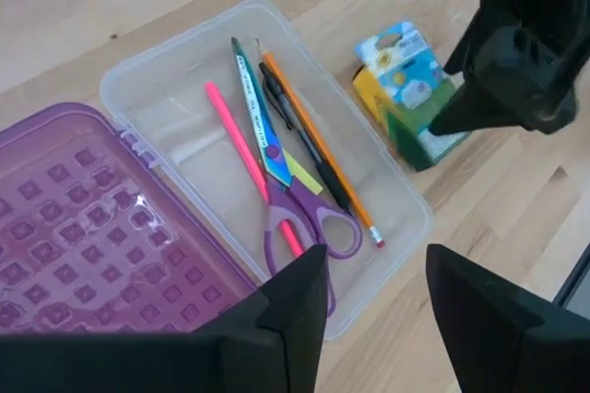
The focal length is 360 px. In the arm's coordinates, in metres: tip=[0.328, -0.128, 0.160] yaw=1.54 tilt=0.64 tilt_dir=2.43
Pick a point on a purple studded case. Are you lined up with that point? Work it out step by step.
Purple studded case: at (71, 234)
Spot straight below the gripper: (269, 253)
Gap right in the picture ≈ -0.118 m
Gap up in the picture ≈ 0.011 m
Picture right, in the arm's axes = (cos(yaw), sin(yaw)) = (cos(1.54), sin(1.54)) = (0.031, 1.000)
Picture up, in the arm's axes = (-sin(yaw), cos(yaw)) = (-1.000, 0.031)
Move = gap right × picture right + gap up × picture up = -0.118 × (0.031, 1.000) + 0.011 × (-1.000, 0.031) = (-0.015, -0.118) m
New position = tip + move = (0.328, -0.128) + (-0.015, -0.118) = (0.313, -0.246) m
Length of the move = √((-0.015)² + (-0.118)²) = 0.119 m
Lined up (within 0.02 m)? 0.119 ≥ 0.02, so no
